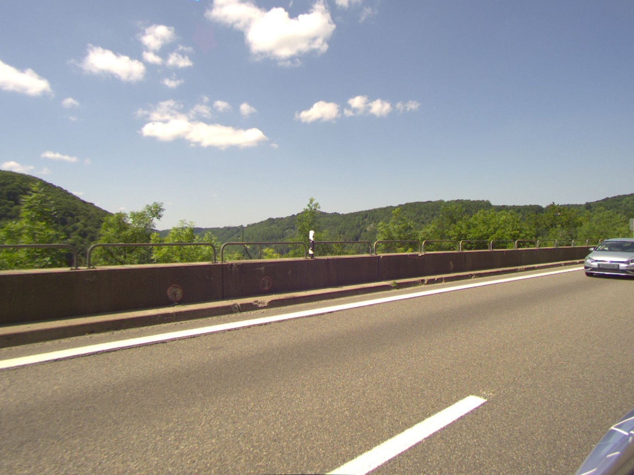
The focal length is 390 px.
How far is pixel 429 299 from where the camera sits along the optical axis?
9.07 m

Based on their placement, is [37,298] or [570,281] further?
[570,281]

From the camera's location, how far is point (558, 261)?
1911 centimetres

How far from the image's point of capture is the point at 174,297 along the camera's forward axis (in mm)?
7226

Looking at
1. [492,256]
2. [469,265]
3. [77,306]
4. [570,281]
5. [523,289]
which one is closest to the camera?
[77,306]

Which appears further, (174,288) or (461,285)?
(461,285)

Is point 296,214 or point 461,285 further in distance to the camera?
point 296,214

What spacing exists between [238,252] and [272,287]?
619 centimetres

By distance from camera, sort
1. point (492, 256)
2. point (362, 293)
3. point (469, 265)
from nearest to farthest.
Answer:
point (362, 293), point (469, 265), point (492, 256)

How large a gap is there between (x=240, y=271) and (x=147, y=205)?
9396mm

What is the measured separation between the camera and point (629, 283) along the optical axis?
12541 mm

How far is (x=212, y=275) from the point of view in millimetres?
7746

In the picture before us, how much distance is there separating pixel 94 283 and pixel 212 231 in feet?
26.7

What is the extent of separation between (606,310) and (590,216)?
4807cm

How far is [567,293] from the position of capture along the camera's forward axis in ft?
33.8

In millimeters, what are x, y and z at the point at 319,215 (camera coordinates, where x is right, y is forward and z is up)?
(79, 16003, 875)

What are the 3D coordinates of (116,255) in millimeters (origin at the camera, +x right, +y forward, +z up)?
(-8807, 17024, -773)

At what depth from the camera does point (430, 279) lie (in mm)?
11908

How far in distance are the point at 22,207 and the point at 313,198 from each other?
9.28m

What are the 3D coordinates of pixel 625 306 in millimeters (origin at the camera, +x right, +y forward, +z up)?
(6449, 8412, -1388)

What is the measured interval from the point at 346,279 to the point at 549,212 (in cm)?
4908

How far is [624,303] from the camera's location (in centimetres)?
888

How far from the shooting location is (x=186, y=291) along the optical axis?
24.3ft
